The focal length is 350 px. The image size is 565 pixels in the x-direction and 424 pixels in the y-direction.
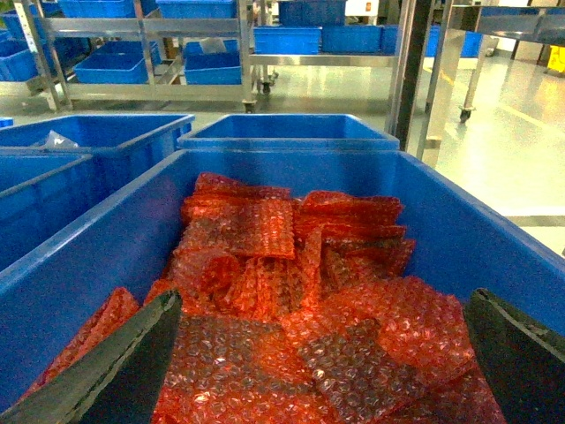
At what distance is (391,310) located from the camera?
280mm

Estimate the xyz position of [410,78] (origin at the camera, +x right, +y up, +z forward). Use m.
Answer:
(0.259, 0.299, 0.747)

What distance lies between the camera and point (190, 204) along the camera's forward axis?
18.96 inches

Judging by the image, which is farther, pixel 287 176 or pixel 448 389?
pixel 287 176

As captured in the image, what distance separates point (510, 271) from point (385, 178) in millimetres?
313

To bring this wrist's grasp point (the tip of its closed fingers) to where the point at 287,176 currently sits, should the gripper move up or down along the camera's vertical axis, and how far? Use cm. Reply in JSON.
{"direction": "up", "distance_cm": 9.0}

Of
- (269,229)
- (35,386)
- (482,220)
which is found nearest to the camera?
(35,386)

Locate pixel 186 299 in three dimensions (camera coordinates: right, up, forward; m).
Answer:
(-0.085, -0.068, 0.299)

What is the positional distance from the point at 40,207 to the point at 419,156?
2.316ft

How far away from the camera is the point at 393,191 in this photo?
543mm

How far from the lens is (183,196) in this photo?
1.613 feet

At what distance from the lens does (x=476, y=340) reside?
0.317ft

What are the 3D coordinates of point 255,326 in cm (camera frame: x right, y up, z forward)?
(-2.5, -8.3, 27.7)

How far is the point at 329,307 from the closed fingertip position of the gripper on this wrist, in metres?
0.204

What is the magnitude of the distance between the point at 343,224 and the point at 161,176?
0.231m

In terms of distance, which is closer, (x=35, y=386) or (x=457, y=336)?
(x=35, y=386)

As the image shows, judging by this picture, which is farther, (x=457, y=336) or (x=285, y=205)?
(x=285, y=205)

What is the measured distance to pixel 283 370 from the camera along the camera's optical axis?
9.31 inches

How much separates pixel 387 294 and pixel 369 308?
25mm

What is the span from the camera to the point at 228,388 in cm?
21.4

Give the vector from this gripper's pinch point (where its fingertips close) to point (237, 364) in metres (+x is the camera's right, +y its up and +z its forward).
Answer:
(-0.043, -0.073, 0.133)

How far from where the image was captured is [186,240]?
1.371 ft

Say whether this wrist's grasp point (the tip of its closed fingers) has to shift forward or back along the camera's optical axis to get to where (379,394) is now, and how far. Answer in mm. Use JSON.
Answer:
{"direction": "forward", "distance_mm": 115}

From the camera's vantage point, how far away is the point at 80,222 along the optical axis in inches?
10.82

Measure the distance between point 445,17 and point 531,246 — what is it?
2.013 ft

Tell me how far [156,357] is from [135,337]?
11 mm

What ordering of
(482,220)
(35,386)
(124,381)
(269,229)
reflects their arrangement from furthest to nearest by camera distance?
(269,229), (482,220), (35,386), (124,381)
